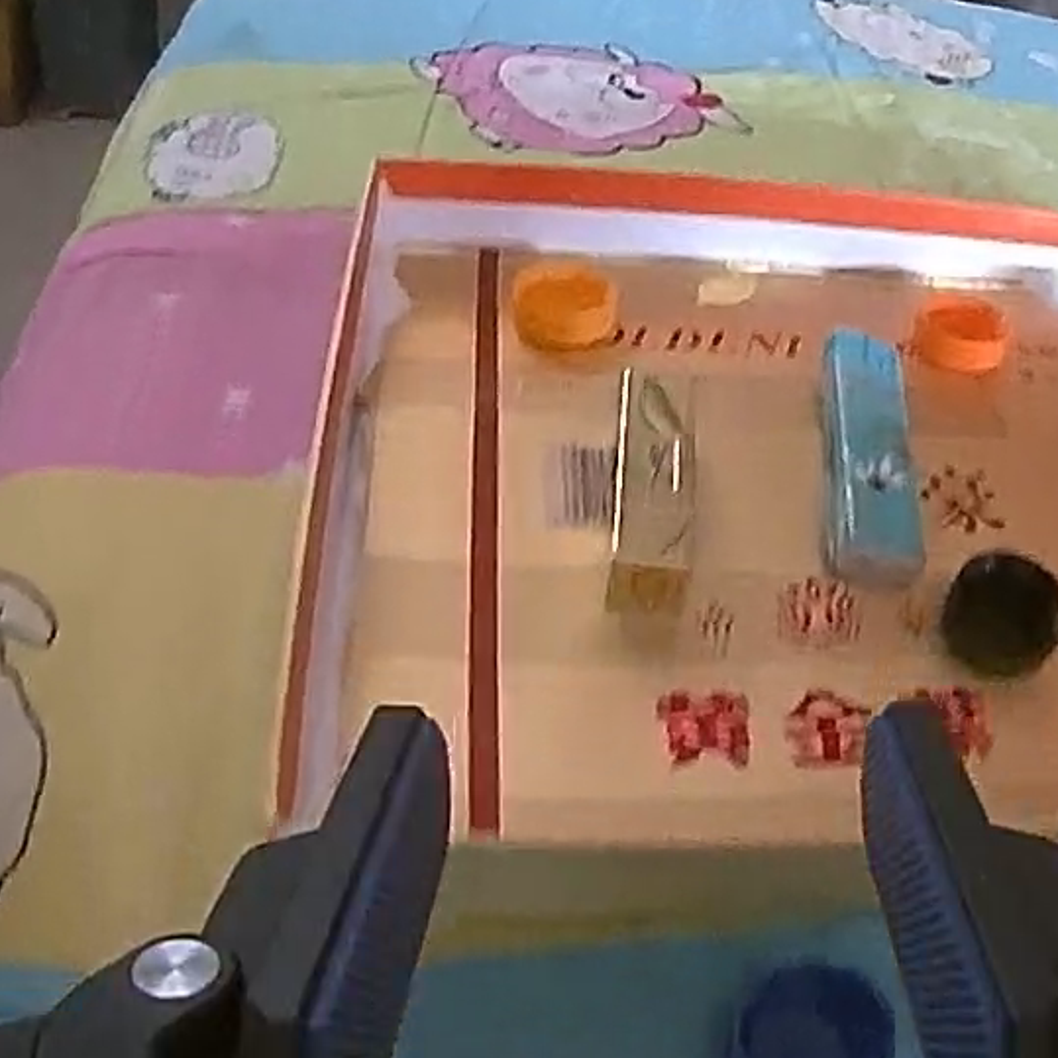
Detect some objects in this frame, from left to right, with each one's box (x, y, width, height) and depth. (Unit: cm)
orange bottle cap: [510, 263, 108, 90]; 34.4 cm
gold small box: [605, 369, 90, 247]; 26.3 cm
light blue small box: [820, 330, 105, 255]; 28.5 cm
orange bottle cap: [913, 296, 98, 81]; 38.0 cm

